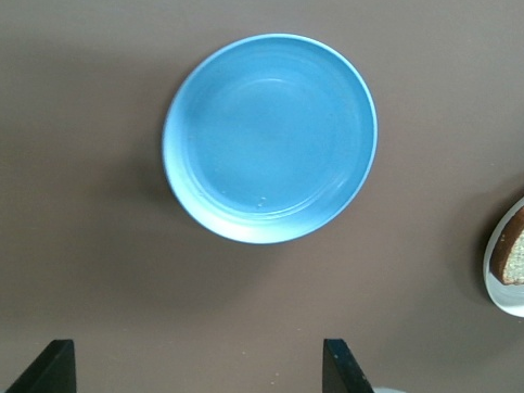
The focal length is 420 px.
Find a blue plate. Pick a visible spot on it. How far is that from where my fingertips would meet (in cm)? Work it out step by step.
Where the fingertips would meet: pixel (200, 348), depth ~ 16.4 cm
Blue plate: pixel (270, 130), depth ~ 40.0 cm
Ahead = object depth - fingertip depth = 40.0 - 16.4 = 23.6 cm
Right of the fingertips ~ 5.2 cm
Down from the fingertips ~ -11.8 cm
Total distance = sqrt(ahead**2 + right**2 + down**2) = sqrt(23.6**2 + 5.2**2 + (-11.8)**2) = 26.9 cm
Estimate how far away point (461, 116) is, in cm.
43.1
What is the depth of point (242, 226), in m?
0.42
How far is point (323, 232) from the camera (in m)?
0.46
